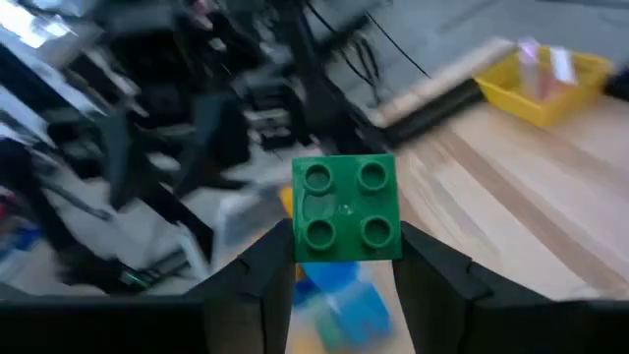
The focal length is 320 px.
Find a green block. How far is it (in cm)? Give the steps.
Position in the image: (346, 217)
Edge pixels: (344, 155), (348, 259)
Size in the image = sqrt((348 - 344)^2 + (259 - 155)^2) = 104 px
Physical size: about 3.0 cm
Depth = focal length * physical size / size in the image = 320 * 3.0 / 104 = 9.2 cm
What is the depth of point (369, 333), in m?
0.385
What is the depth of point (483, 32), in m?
2.501
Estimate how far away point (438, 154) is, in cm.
56.0
